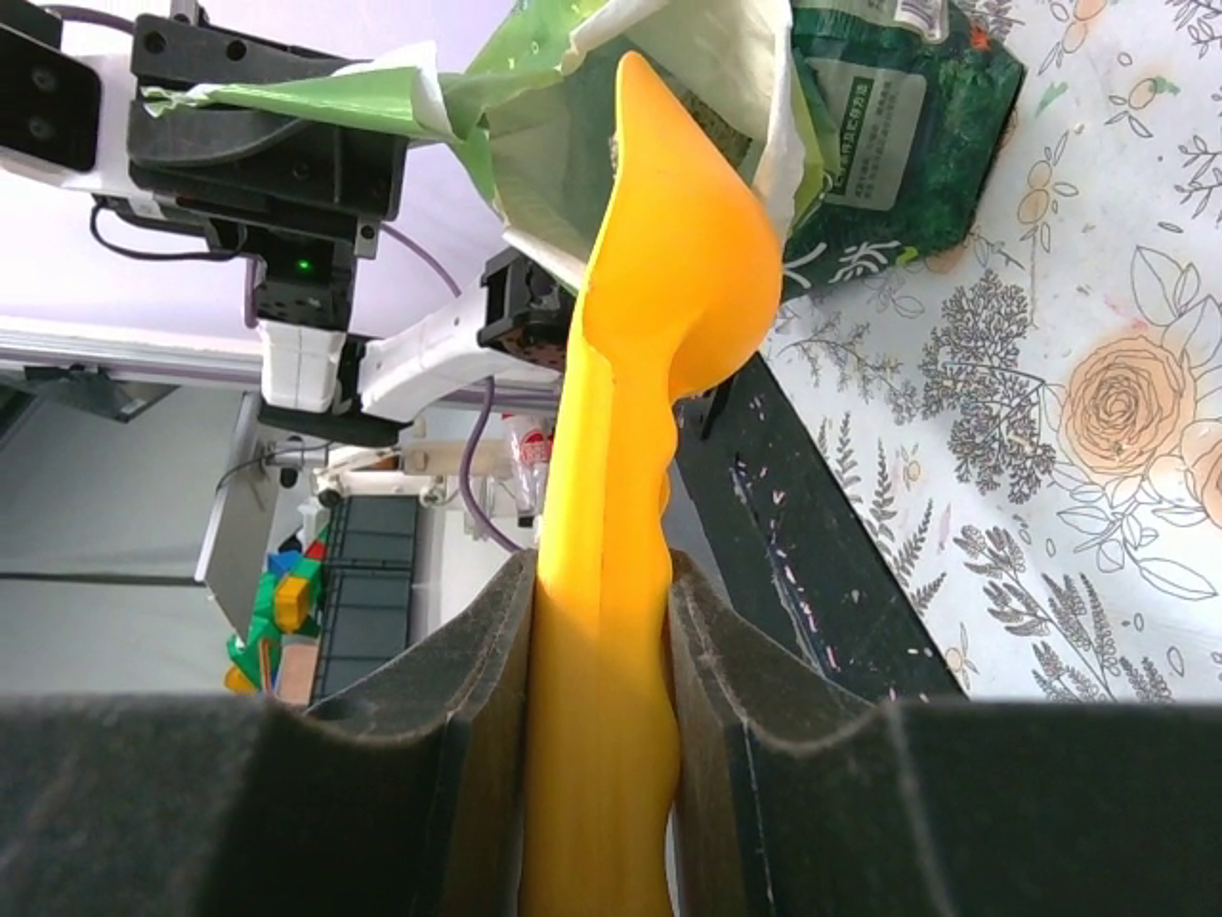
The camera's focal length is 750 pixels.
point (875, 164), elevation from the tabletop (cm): 4.0
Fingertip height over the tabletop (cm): 15.2
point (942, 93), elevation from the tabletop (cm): 2.5
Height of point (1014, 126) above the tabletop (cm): 0.0
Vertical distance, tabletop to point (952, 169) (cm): 1.6
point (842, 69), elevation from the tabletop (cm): 5.7
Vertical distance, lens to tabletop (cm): 19.1
